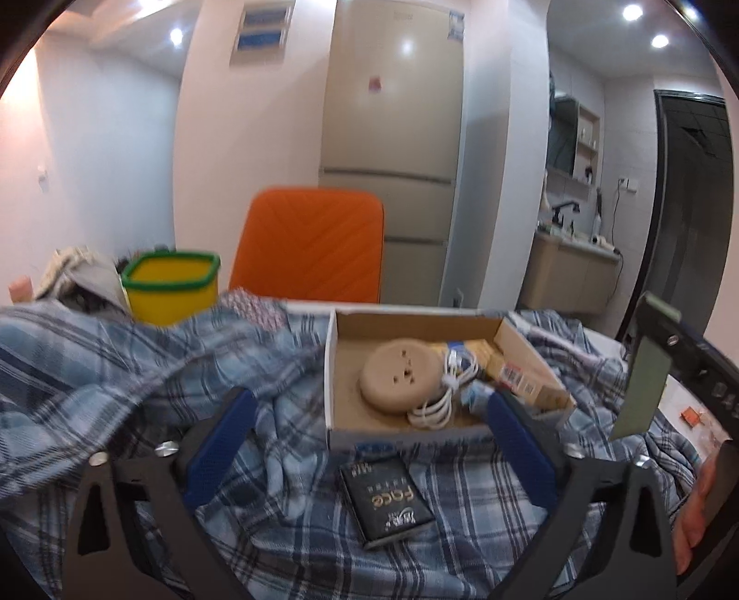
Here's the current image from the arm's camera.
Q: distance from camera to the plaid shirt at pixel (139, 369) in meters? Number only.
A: 0.138
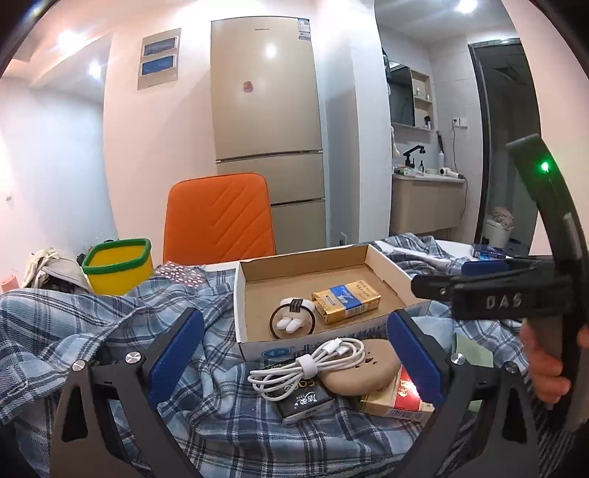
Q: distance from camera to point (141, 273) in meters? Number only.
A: 0.315
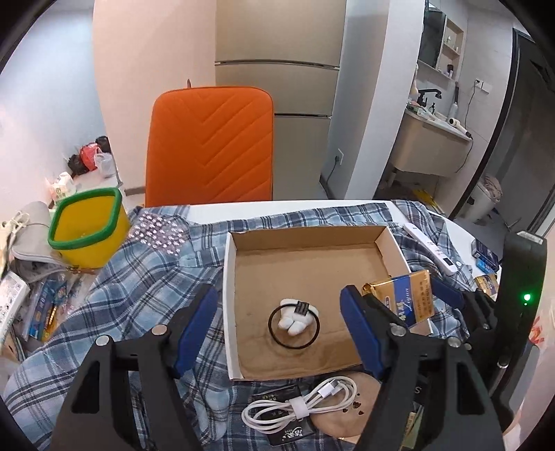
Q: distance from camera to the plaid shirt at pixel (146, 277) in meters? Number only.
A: 0.228
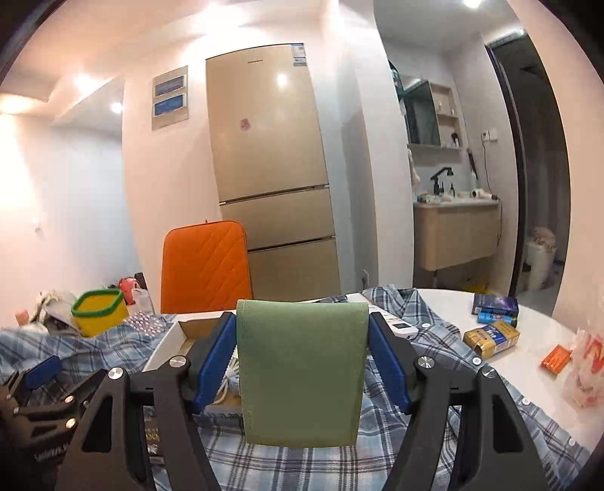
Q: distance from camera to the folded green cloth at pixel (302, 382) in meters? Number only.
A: 0.110
